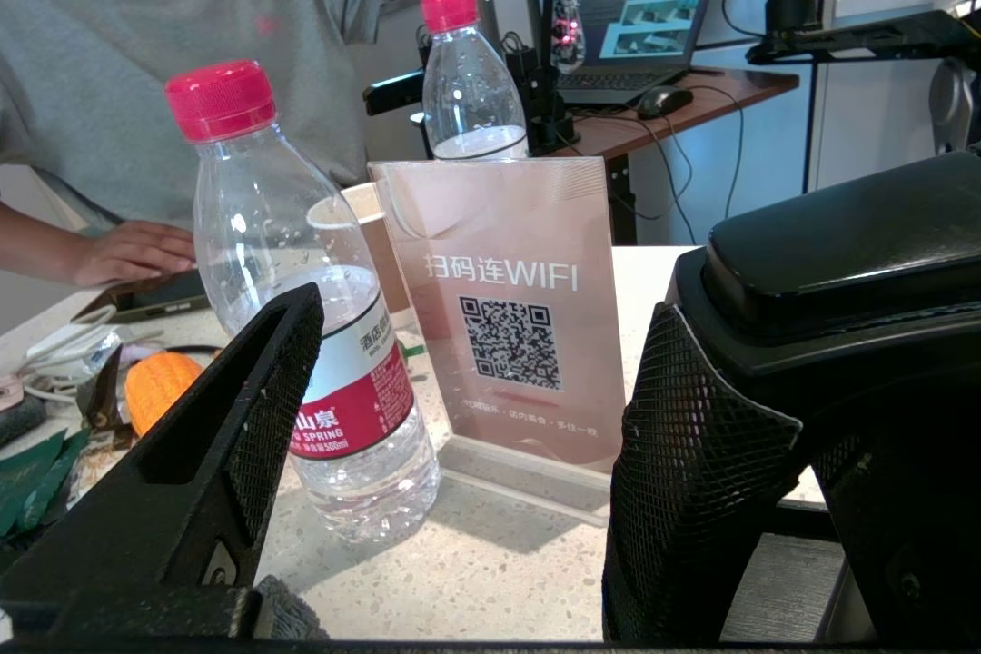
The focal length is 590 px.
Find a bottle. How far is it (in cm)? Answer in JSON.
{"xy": [276, 225], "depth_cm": 20.4}
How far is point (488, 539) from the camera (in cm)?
26.9
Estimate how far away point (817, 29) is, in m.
1.092
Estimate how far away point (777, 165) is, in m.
1.517
